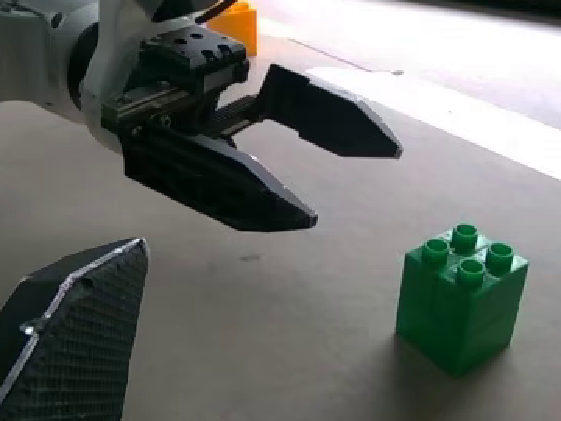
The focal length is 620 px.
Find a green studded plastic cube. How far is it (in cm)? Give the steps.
Location: (463, 279)
Opposite edges: (440, 367), (475, 228)
Apparent span = √((475 − 440)² + (367 − 228)²) = 143 px
Physical span ≈ 5.1 cm
Depth = focal length × physical span / apparent span = 620 × 5.1 / 143 = 22.1 cm
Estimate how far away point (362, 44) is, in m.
0.566
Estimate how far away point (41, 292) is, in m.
0.075
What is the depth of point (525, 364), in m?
0.224
